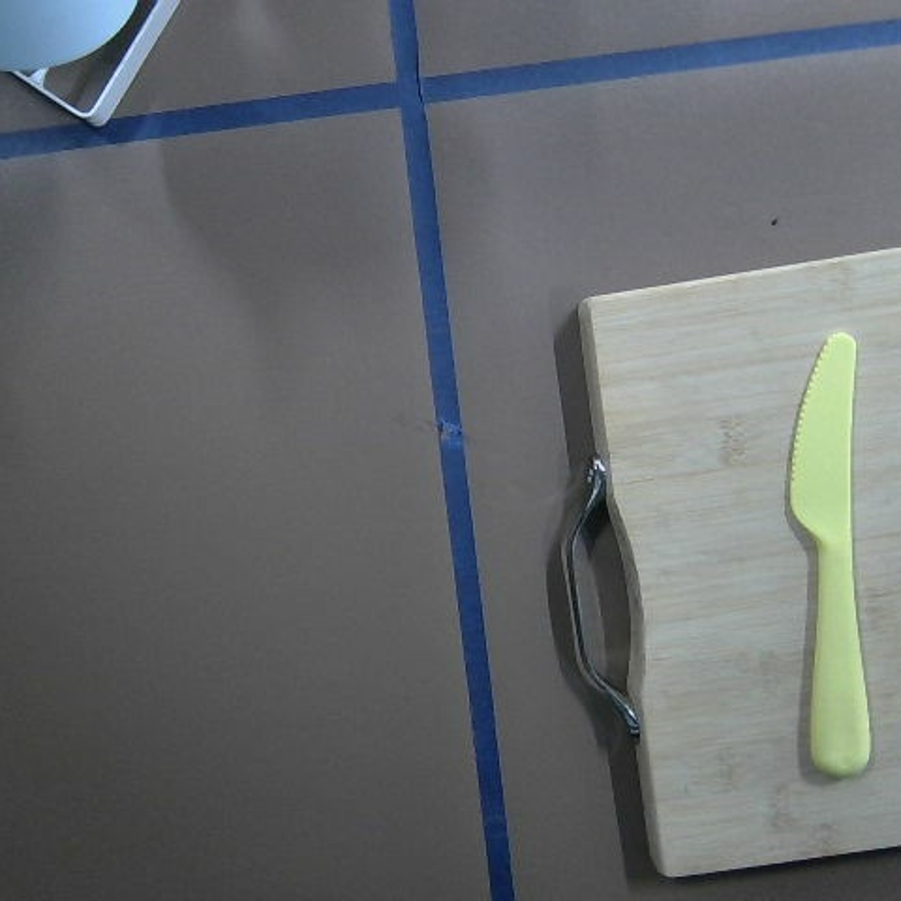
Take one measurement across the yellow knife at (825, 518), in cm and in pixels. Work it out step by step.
Physical size ≈ 16.4 cm
Endpoints: (819, 356), (836, 776)
Size in pixels = √((836 − 819)² + (776 − 356)²) = 420 px
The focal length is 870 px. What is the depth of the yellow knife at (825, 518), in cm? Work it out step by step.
Depth = focal length × physical size ÷ size in pixels = 870 × 16.4 ÷ 420 = 34.0 cm
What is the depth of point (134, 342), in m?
0.345
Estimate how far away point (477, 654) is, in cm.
35.5
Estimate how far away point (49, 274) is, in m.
0.343
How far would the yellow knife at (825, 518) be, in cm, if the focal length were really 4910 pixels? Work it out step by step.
Depth = focal length × physical size ÷ size in pixels = 4910 × 16.4 ÷ 420 = 191.7 cm
